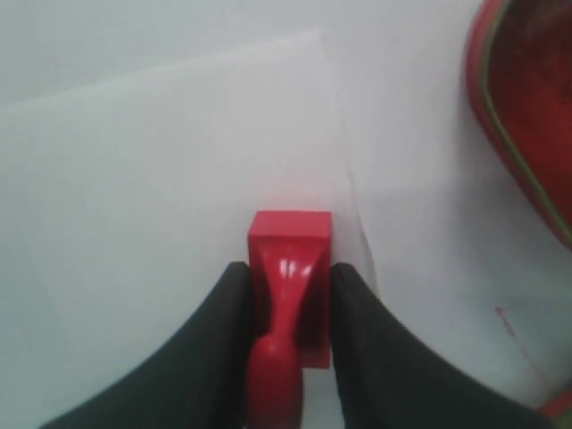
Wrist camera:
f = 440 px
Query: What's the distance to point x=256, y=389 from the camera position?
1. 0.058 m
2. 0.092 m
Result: 2. 0.092 m
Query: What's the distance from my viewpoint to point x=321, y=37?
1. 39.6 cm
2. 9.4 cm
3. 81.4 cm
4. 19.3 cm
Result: 2. 9.4 cm
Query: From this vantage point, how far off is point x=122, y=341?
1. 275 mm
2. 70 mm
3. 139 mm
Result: 3. 139 mm
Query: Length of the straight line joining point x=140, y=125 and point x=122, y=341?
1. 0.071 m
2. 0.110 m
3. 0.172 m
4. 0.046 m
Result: 1. 0.071 m
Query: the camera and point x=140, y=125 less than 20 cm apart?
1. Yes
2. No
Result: 1. Yes
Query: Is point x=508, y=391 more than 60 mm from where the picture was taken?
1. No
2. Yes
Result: 2. Yes
